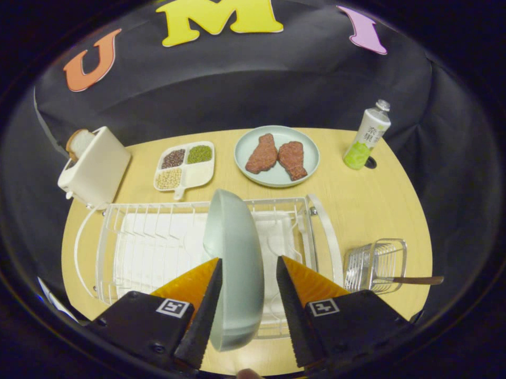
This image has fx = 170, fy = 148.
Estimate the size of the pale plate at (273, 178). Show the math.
Actual size ≈ 21.7 cm
Opposite edges: (234, 156), (319, 156)
Size in pixels = 319 − 234 = 85 px
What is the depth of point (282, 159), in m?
0.40
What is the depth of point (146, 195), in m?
0.38
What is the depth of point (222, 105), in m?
0.49
